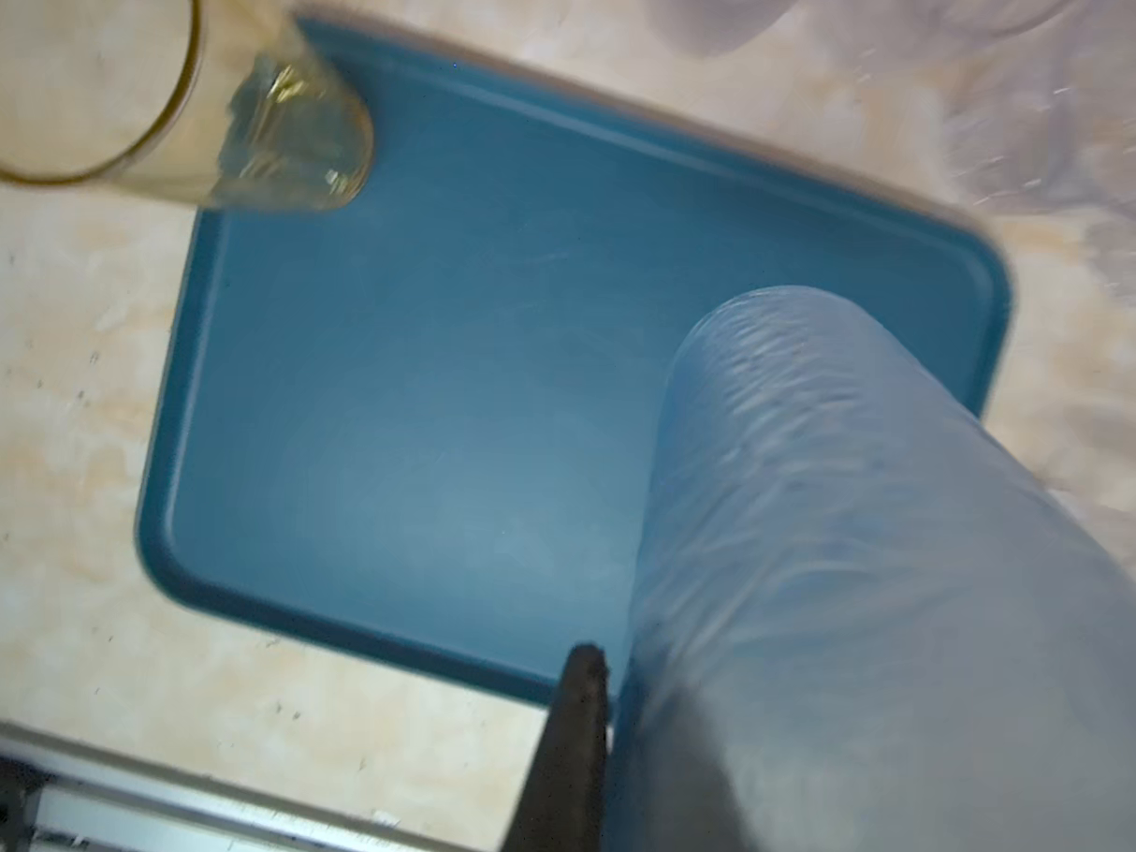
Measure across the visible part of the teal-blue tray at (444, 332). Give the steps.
True size ≈ 28.5 cm
Edge pixels: (478, 690), (651, 109)
Apparent size = √((651 - 478)² + (690 - 109)²) = 606 px
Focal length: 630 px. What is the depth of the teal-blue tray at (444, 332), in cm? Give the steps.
Depth = focal length · true size / apparent size = 630 · 28.5 / 606 = 29.6 cm
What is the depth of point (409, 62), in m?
0.29
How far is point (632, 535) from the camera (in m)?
0.32
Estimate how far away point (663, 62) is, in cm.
30.3
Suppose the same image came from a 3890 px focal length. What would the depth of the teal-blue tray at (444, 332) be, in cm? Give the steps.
Depth = focal length · true size / apparent size = 3890 · 28.5 / 606 = 182.9 cm
